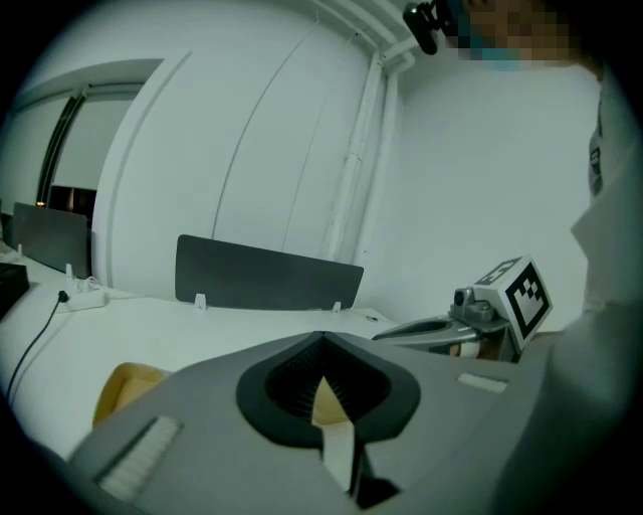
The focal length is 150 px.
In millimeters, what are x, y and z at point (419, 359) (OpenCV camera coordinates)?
(45, 47, 54)

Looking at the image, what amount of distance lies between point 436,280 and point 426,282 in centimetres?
5.3

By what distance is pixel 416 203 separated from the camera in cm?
76.5

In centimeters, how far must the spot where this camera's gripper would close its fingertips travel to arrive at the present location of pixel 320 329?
50.3

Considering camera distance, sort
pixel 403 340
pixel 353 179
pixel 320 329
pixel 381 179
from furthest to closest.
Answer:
pixel 381 179 > pixel 353 179 > pixel 320 329 > pixel 403 340

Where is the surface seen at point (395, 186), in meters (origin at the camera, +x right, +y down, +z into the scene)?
(0.484, -0.458, 0.871)

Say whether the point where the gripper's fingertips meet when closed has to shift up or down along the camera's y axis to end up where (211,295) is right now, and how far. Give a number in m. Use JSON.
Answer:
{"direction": "down", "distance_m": 0.082}

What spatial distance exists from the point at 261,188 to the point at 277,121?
337mm

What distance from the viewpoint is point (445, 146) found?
0.625 metres

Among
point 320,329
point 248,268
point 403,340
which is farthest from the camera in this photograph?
point 320,329

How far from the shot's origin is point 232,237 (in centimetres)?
56.8

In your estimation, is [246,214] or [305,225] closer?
[246,214]

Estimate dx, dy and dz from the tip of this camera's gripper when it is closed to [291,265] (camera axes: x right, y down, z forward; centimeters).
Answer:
(-12.0, -2.3, 47.4)

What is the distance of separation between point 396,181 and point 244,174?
88.6 cm

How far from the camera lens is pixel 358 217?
0.854m

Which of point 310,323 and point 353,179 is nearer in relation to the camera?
point 310,323

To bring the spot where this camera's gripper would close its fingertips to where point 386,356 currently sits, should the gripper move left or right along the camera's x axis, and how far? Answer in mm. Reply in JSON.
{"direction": "right", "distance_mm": 24}

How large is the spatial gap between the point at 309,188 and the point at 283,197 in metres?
0.139

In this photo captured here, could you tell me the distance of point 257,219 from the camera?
60.3 centimetres

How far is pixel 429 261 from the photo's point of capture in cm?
67.9

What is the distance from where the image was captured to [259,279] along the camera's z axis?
537mm

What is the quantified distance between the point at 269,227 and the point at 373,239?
56.7cm

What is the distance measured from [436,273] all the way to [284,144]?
94.5 cm

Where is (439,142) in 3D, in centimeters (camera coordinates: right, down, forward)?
(73.3, -70.8, 65.2)

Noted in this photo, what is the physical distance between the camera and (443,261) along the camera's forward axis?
2.045 ft

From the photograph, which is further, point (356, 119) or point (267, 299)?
point (356, 119)

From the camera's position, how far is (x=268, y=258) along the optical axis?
535mm
